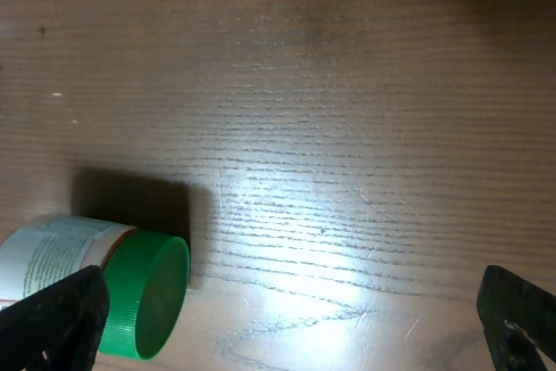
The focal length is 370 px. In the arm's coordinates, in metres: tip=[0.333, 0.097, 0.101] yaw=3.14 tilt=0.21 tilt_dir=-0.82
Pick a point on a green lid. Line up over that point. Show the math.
Green lid: at (148, 266)
Spot straight below the gripper: (318, 172)
Gap right in the picture: about -0.081 m
Gap up in the picture: about -0.039 m
Picture right, in the arm's axes = (cos(yaw), sin(yaw)) = (cos(3.14), sin(3.14)) = (-1.000, 0.002)
Picture up, in the arm's axes = (-sin(yaw), cos(yaw)) = (-0.002, -1.000)
Move = gap right * picture right + gap up * picture up = -0.081 * (-1.000, 0.002) + (-0.039) * (-0.002, -1.000) = (0.081, 0.039) m
Goal = tip + move = (0.333, 0.097) + (0.081, 0.039) = (0.414, 0.136) m
Length of the move = sqrt(0.081^2 + 0.039^2) = 0.090 m
Lined up already (within 0.02 m)? 0.090 >= 0.02, so no
